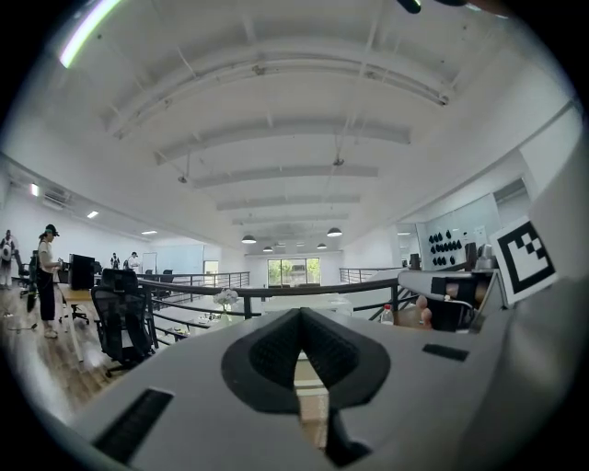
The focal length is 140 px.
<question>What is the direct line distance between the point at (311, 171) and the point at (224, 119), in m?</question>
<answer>2.451 meters</answer>
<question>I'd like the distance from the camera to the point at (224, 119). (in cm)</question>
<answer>183.4 centimeters</answer>
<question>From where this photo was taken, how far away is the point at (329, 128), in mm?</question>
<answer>2180 millimeters</answer>
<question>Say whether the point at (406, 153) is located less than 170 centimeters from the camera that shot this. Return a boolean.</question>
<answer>false</answer>
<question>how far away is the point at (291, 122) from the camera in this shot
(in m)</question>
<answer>2.129 meters</answer>
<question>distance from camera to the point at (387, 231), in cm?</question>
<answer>383.8 centimeters</answer>
